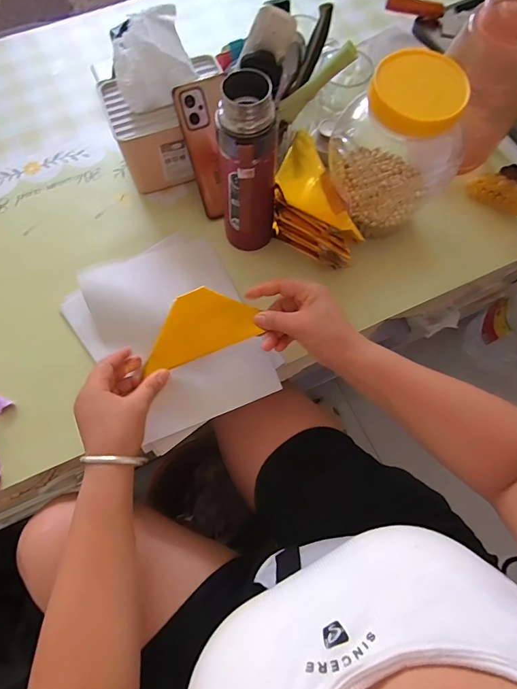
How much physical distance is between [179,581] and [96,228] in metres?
0.49

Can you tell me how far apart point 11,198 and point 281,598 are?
63.3 centimetres

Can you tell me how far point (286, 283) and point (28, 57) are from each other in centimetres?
68.1

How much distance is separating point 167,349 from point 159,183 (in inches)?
10.40

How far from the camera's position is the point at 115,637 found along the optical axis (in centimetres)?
32.5

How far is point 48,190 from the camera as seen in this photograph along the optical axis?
1.896 feet

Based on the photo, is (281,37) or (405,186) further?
(405,186)

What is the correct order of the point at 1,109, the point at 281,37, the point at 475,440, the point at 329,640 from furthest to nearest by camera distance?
1. the point at 1,109
2. the point at 281,37
3. the point at 475,440
4. the point at 329,640

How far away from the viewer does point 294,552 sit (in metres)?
0.46

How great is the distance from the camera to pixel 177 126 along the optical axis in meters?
0.49

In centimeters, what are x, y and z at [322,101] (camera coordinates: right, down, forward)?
(9.2, -35.3, 56.6)

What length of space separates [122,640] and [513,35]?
0.72 metres

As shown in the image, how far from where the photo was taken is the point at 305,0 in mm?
758

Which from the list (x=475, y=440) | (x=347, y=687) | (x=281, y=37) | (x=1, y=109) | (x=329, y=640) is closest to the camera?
(x=347, y=687)

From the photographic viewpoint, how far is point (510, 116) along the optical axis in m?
0.51

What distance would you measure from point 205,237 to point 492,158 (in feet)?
1.49

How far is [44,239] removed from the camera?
1.830 feet

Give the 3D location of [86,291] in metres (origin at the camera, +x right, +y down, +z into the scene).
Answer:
(-0.222, -0.068, 0.489)

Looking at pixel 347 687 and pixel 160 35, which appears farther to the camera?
pixel 160 35

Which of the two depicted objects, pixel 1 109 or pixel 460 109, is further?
pixel 1 109

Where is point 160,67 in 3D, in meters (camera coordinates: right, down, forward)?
(-0.122, -0.343, 0.477)

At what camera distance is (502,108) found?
497 millimetres

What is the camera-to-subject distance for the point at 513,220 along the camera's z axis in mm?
584
